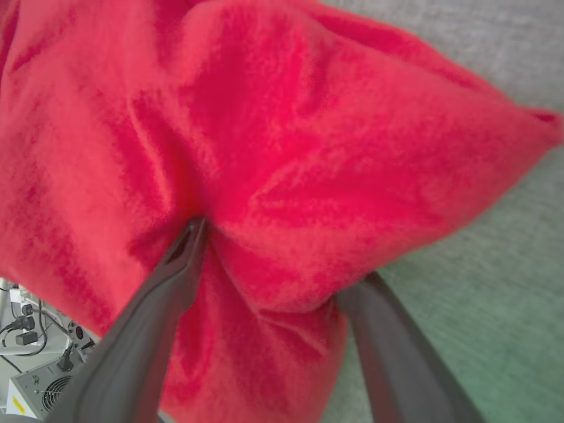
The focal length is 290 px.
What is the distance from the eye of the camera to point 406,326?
0.219 feet

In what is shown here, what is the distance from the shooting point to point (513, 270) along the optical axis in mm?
69

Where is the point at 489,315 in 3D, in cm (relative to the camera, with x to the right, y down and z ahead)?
(5.1, 2.6, 7.3)

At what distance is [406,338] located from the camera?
6.5 cm

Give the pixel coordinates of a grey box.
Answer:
(44,382)

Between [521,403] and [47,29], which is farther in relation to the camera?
[47,29]

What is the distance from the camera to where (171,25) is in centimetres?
8.9

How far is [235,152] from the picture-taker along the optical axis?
9.0cm

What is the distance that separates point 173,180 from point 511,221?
94mm

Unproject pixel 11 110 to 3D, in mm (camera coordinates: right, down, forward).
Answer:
(-125, -47, 120)

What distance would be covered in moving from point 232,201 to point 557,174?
8.1 centimetres

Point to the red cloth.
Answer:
[267, 147]

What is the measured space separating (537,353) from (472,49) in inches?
2.81

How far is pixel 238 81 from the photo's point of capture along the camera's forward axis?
0.276 feet

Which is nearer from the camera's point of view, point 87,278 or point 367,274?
point 367,274

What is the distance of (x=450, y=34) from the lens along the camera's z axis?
0.066 m

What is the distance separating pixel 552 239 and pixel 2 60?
0.723ft

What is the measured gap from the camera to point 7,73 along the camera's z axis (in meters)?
0.122

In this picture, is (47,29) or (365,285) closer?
(365,285)
